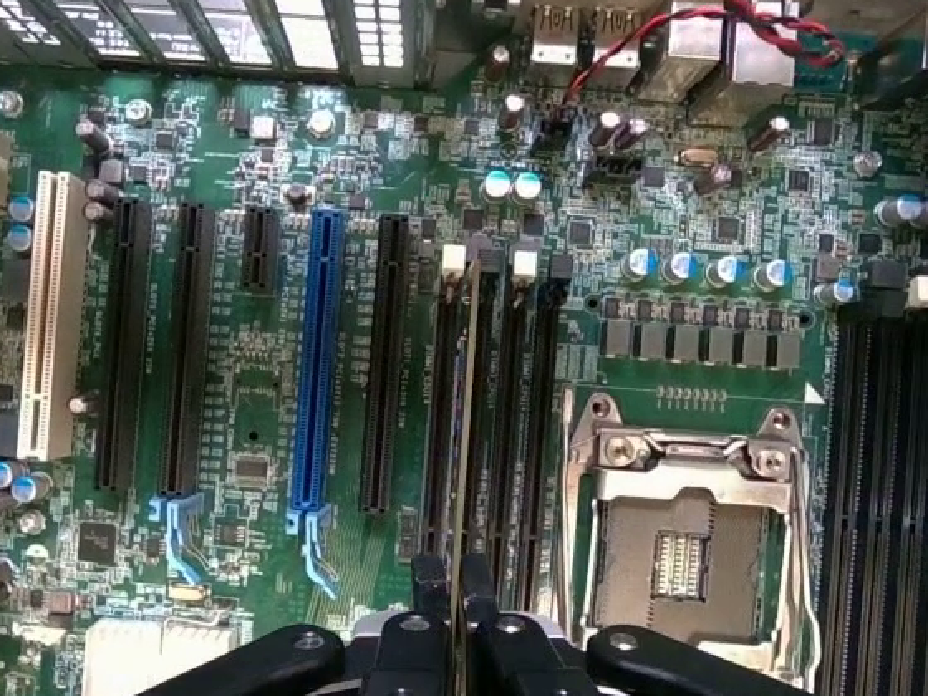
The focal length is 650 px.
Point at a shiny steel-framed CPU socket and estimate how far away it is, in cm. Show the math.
Pixel: (683, 557)
Edge pixels: (590, 532), (810, 548)
Apparent span = √((810 - 590)² + (548 - 532)²) = 221 px
True span ≈ 6.7 cm
Depth = focal length · true span / apparent span = 650 · 6.7 / 221 = 19.7 cm
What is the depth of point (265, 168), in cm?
20.4
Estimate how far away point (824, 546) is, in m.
0.199
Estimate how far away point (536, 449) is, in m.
0.198
